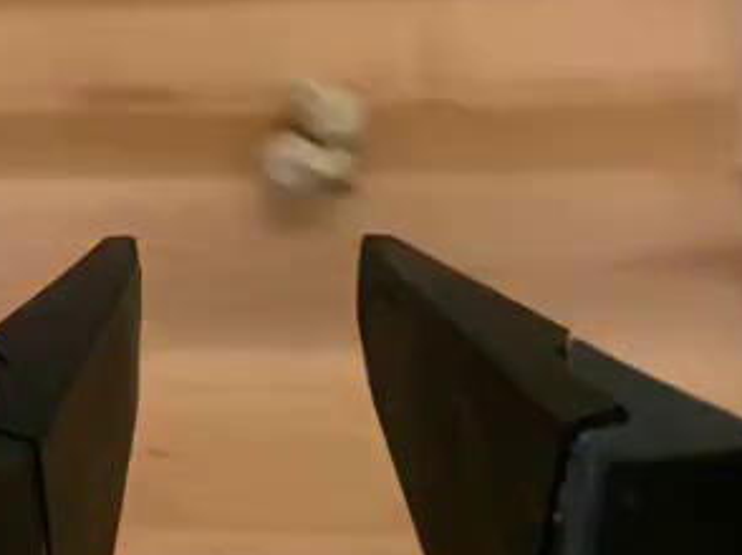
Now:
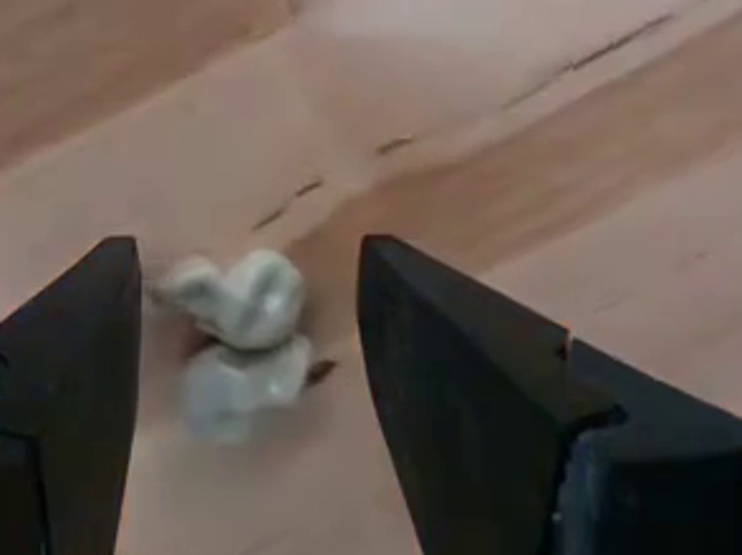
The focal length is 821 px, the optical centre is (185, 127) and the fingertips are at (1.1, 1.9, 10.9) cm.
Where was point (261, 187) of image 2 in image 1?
[352, 68]
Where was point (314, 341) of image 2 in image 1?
[356, 160]
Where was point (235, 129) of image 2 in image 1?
[362, 33]
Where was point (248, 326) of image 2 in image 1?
[326, 123]
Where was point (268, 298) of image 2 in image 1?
[341, 117]
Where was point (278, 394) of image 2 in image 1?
[324, 169]
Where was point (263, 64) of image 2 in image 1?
[391, 9]
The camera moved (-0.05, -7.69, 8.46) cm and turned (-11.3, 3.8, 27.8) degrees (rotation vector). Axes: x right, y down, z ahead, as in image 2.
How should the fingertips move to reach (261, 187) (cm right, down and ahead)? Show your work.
Match in image 1: (352, 68)
Lens distortion: small
With the camera's turn undone = (352, 68) rotated by (11.3, -3.8, -27.8) degrees = (216, -153)
Disparity in y = -153 - 187 = -340 px
Pixels from centre = -153 - 127 = -280 px
Depth = (focal length * move down - pixels from centre * move ahead) / disparity = (821 * (-7.69) - (-280) * 8.46) / (-340) = (-6313.49 - (-2368.8)) / (-340) = -3944.69 / (-340) = 11.6 cm
Right of the camera = (x - centre x) * depth / focal length = (261 - 185) * 11.6 / 821 = 1.1 cm
Down from the camera = (y - centre y) * depth / focal length = (187 - 127) * 11.6 / 821 = 0.8 cm
From the fingertips = (right, down, depth) - fingertips = (1.1, 0.8, 11.6) - (1.1, 1.9, 10.9) = (0.0, -1.1, 0.7) cm
If I closed now, would that point be between the fingertips? maybe
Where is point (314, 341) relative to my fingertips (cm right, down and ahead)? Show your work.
Match in image 1: (356, 160)
Lens distortion: small
With the camera's turn undone = (356, 160) rotated by (11.3, -3.8, -27.8) degrees = (261, -68)
Disparity in y = -68 - 341 = -409 px
Pixels from centre = -68 - 127 = -195 px
Depth = (focal length * move down - pixels from centre * move ahead) / disparity = (821 * (-7.69) - (-195) * 8.46) / (-409) = (-6313.49 - (-1649.7)) / (-409) = -4663.79 / (-409) = 11.4 cm
Right of the camera = (x - centre x) * depth / focal length = (314 - 185) * 11.4 / 821 = 1.8 cm
Down from the camera = (y - centre y) * depth / focal length = (341 - 127) * 11.4 / 821 = 3.0 cm
From the fingertips = (right, down, depth) - fingertips = (1.8, 3.0, 11.4) - (1.1, 1.9, 10.9) = (0.7, 1.1, 0.5) cm
If I closed now, would that point be between the fingertips? maybe
